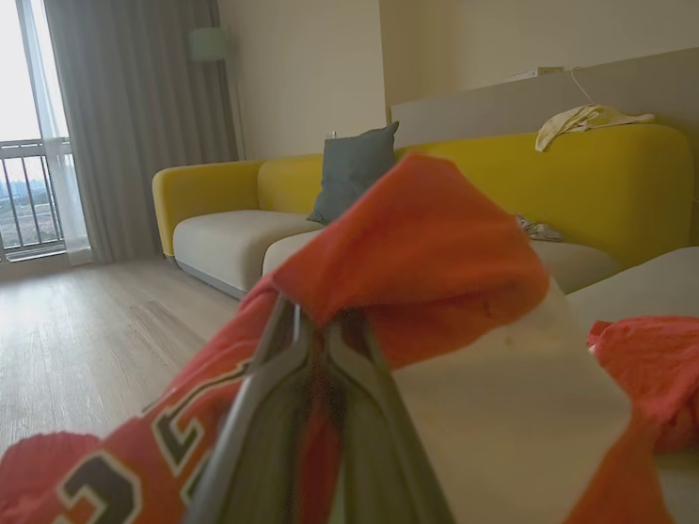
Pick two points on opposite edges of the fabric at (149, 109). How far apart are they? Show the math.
Real span ≈ 117.4 cm
Edges: (67, 121), (228, 98)
Span in the image = √((228 − 67)² + (121 − 98)²) = 163 px
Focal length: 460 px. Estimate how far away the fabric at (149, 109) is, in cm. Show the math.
Distance from the camera = focal length × real span / span in the image = 460 × 117.4 / 163 = 331.3 cm
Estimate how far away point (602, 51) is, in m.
1.730
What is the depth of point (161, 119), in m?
3.442
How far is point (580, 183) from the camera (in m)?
1.308
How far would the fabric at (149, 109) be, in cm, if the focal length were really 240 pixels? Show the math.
Distance from the camera = focal length × real span / span in the image = 240 × 117.4 / 163 = 172.9 cm
